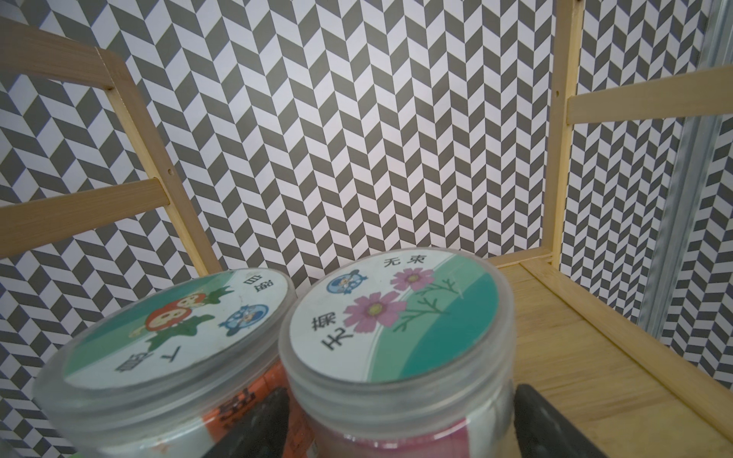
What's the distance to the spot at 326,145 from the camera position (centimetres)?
36.4 cm
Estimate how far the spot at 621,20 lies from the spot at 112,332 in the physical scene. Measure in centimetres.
64.0 cm
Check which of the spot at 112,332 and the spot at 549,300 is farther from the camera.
the spot at 549,300
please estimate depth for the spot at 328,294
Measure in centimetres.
11.1 cm
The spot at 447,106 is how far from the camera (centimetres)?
37.8 cm
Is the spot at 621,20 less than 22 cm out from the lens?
nope
